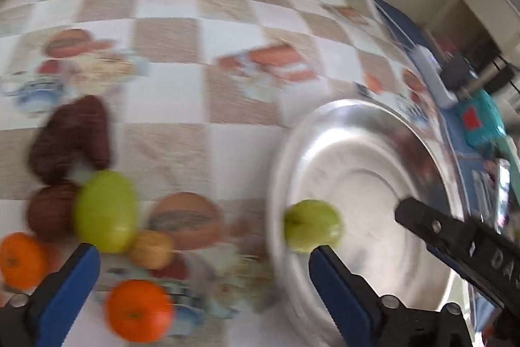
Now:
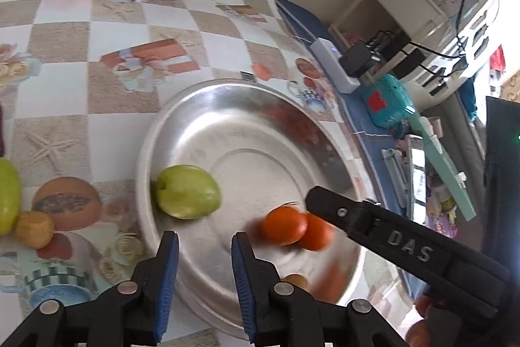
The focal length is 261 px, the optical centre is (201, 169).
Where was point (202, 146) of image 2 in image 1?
[323, 165]
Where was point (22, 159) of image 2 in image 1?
[135, 169]
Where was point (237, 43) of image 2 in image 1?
[349, 51]
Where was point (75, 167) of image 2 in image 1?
[195, 182]
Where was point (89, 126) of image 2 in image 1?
[209, 137]
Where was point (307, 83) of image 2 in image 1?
[412, 97]
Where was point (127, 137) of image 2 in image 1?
[250, 152]
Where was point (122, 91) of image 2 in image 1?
[242, 99]
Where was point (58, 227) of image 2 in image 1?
[175, 247]
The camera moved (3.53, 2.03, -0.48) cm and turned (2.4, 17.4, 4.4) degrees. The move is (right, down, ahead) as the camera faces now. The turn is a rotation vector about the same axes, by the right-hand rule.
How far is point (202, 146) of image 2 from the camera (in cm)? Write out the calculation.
Same point in image 1: (323, 165)
Lens distortion: too large to triangulate
Depth ≈ 22.3 cm
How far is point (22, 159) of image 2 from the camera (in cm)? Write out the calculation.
Same point in image 1: (135, 169)
Lens distortion: too large to triangulate
Depth ≈ 15.8 cm
